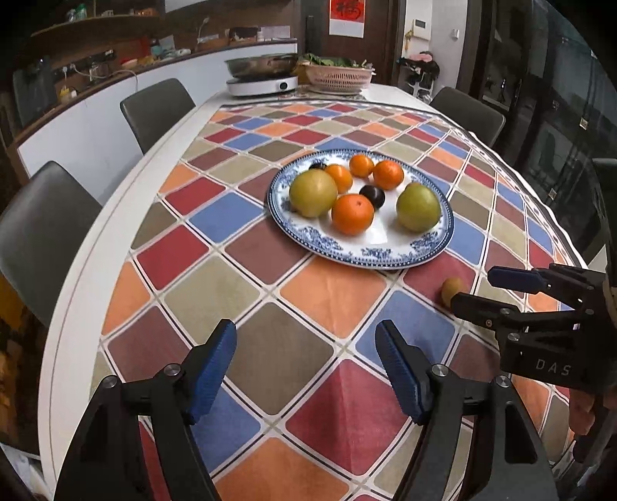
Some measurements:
The surface at (393, 170) and the blue-and-white plate at (385, 258) are 128 millimeters apart.
The depth of the blue-and-white plate at (385, 258) is 201 millimeters.
The vector from the surface at (471, 329) to the surface at (390, 372) has a length of 132 millimeters.
Out of the surface at (289, 98) and the surface at (390, 372), the one further from the camera is the surface at (289, 98).
The surface at (223, 174) is at a depth of 310 millimeters.
